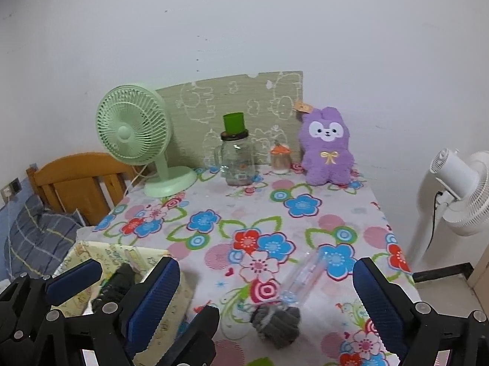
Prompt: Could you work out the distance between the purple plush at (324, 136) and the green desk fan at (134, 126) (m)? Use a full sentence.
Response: Measured in 3D, the distance from the purple plush at (324, 136) to the green desk fan at (134, 126) is 0.467 metres.

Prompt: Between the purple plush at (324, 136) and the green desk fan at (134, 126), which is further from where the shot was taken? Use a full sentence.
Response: Out of the green desk fan at (134, 126) and the purple plush at (324, 136), the one further from the camera is the purple plush.

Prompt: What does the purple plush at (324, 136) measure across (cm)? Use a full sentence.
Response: The breadth of the purple plush at (324, 136) is about 11.9 centimetres.

